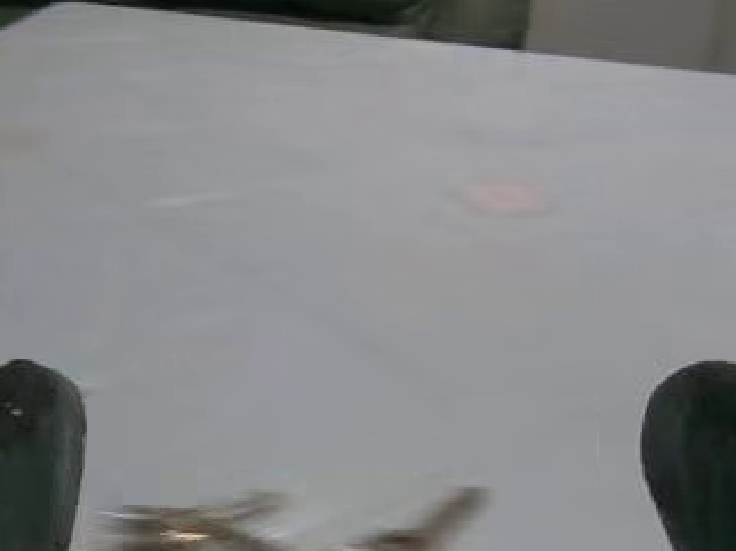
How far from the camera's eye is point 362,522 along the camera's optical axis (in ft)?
0.756

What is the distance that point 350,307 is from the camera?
344 millimetres

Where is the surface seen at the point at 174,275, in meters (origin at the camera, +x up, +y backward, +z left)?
(0.000, -0.354, 0.074)

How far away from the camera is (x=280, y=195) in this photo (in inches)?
17.44

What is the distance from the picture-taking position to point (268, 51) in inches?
32.48

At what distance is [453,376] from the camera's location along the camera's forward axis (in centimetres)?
30.4

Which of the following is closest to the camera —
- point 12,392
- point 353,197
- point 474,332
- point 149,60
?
point 12,392

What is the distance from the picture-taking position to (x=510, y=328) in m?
0.340

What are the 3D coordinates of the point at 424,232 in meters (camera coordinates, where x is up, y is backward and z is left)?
(0.019, -0.420, -0.024)

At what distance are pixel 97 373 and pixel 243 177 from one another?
0.196 meters

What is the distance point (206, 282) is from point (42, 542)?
0.273 m

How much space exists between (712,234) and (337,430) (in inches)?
10.09

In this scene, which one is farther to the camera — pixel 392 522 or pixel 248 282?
pixel 248 282

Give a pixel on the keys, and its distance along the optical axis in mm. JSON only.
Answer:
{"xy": [236, 549], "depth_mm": 217}

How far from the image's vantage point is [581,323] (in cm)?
34.9

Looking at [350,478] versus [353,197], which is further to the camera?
[353,197]

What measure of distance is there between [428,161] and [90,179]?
18.0cm

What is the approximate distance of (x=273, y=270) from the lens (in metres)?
0.367
